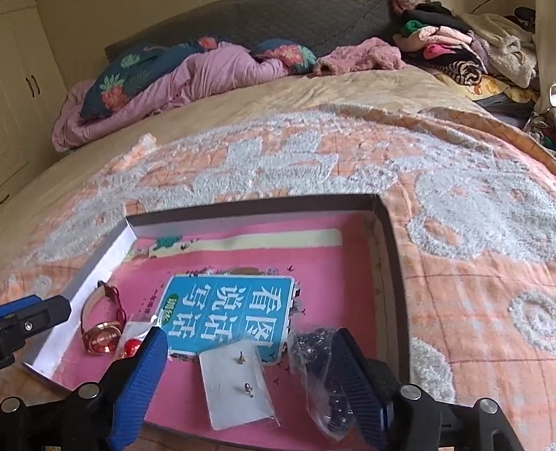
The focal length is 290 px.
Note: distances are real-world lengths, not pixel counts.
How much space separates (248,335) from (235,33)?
77.37 inches

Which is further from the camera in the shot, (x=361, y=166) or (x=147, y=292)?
(x=361, y=166)

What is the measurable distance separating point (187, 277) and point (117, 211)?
24.4 cm

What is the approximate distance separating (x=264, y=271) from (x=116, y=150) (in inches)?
36.16

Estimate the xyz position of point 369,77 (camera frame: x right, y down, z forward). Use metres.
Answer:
(0.359, -0.576, 0.985)

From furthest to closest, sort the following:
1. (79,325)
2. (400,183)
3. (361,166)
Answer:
1. (361,166)
2. (400,183)
3. (79,325)

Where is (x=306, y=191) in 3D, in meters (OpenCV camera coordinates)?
(0.035, -0.043, 0.364)

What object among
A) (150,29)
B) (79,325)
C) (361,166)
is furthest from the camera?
(150,29)

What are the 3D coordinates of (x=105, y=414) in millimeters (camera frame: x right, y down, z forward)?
(-49, 53, 59)

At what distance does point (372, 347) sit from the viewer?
18.1 cm

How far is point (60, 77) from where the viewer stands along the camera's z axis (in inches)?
78.30

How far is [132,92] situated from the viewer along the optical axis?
1.224m

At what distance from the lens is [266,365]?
0.603ft

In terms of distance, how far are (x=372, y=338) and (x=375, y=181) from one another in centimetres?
22.7

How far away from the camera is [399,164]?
1.270ft

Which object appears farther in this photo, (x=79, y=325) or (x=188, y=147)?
(x=188, y=147)

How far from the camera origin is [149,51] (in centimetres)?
128.9

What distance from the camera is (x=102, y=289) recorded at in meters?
0.261

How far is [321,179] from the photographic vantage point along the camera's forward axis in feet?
1.270

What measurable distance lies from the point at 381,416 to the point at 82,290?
1.002 feet

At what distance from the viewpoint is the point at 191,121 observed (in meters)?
0.918

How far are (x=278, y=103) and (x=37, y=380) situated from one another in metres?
0.870

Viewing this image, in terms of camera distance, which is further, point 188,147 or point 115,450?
point 188,147
